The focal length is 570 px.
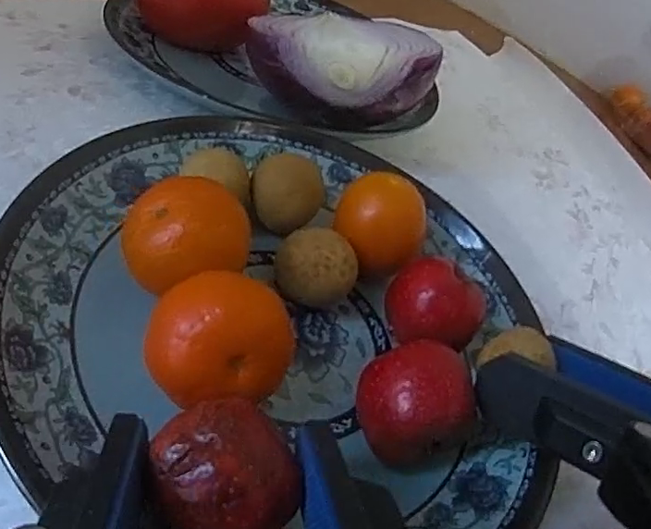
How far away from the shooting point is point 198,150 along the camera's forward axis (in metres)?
0.18

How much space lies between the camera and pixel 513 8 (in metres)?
0.53

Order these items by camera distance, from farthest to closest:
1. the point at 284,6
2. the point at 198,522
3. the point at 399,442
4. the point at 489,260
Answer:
1. the point at 284,6
2. the point at 489,260
3. the point at 399,442
4. the point at 198,522

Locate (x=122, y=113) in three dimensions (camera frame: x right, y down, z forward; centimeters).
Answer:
(-8.2, -6.4, 21.8)

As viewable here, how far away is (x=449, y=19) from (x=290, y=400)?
1.495ft

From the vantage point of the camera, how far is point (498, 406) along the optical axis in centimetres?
14.1

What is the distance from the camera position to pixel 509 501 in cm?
14.2

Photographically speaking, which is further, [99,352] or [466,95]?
[466,95]

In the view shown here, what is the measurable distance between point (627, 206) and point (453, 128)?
0.12m

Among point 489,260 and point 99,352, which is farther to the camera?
point 489,260

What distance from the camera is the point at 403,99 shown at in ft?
0.74

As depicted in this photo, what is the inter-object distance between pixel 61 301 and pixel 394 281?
97 millimetres

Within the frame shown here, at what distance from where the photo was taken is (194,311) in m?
0.12

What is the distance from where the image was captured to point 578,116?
0.38 m

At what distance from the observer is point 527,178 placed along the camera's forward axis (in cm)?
30.1

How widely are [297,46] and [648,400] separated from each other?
17.3 centimetres

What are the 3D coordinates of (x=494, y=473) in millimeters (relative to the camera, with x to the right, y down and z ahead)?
(51, 59, 152)

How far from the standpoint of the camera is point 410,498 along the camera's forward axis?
14.2cm

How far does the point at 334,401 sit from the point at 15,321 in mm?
89

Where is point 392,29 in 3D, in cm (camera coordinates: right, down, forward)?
(3.3, -10.3, 23.5)

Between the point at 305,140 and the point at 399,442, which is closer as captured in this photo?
the point at 399,442

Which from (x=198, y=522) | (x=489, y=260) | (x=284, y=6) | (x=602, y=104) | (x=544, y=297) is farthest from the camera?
(x=602, y=104)
